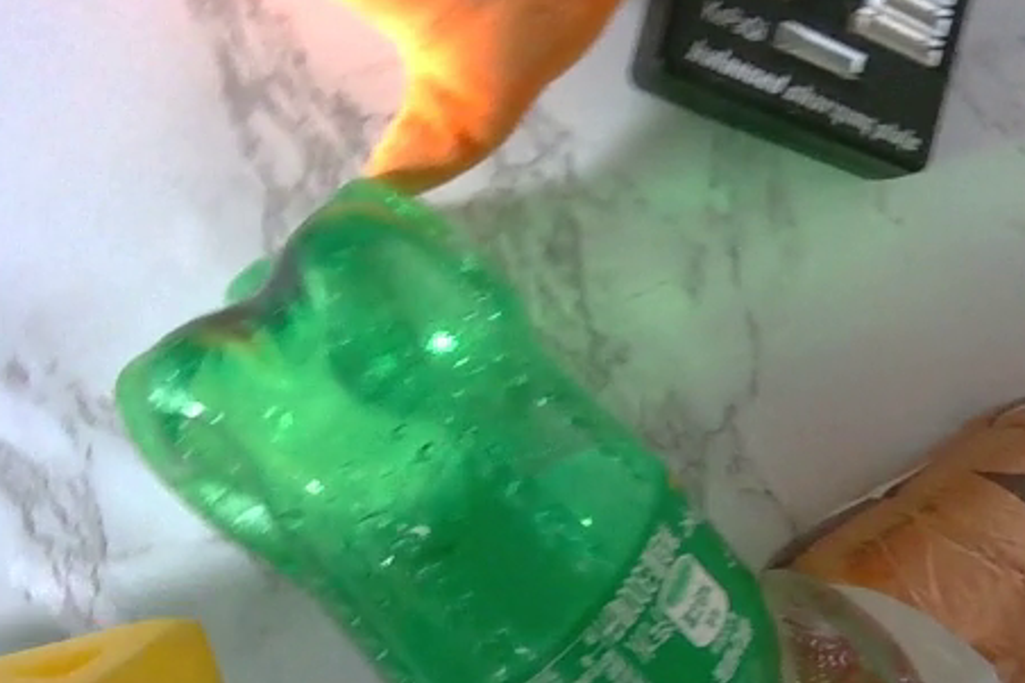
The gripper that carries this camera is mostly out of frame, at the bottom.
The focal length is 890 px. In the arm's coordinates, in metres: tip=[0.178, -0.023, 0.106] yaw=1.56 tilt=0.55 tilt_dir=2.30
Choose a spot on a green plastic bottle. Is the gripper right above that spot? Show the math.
Green plastic bottle: at (370, 420)
Spot straight below the gripper: (547, 546)
Offset right in the image: about -0.024 m
Offset up in the image: about 0.019 m
Image right, in the arm's axes = (cos(yaw), sin(yaw)) = (cos(1.56), sin(1.56)) = (0.011, 1.000)
Image up, in the arm's axes = (-sin(yaw), cos(yaw)) = (-1.000, 0.011)
Move = offset right * image right + offset up * image up = -0.024 * (0.011, 1.000) + 0.019 * (-1.000, 0.011) = (-0.019, -0.024) m
New position = tip + move = (0.178, -0.023) + (-0.019, -0.024) = (0.159, -0.047) m
Length of the move = sqrt((-0.019)^2 + (-0.024)^2) = 0.031 m
Lined up (within 0.02 m)? 0.031 >= 0.02, so no
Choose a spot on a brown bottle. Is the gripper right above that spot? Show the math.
Brown bottle: at (946, 602)
Spot straight below the gripper: (547, 546)
Offset right in the image: about 0.074 m
Offset up in the image: about -0.020 m
Image right, in the arm's axes = (cos(yaw), sin(yaw)) = (cos(1.56), sin(1.56)) = (0.011, 1.000)
Image up, in the arm's axes = (-sin(yaw), cos(yaw)) = (-1.000, 0.011)
Move = offset right * image right + offset up * image up = 0.074 * (0.011, 1.000) + (-0.020) * (-1.000, 0.011) = (0.021, 0.074) m
New position = tip + move = (0.178, -0.023) + (0.021, 0.074) = (0.199, 0.051) m
Length of the move = sqrt(0.021^2 + 0.074^2) = 0.077 m
Lined up (within 0.02 m)? 0.077 >= 0.02, so no
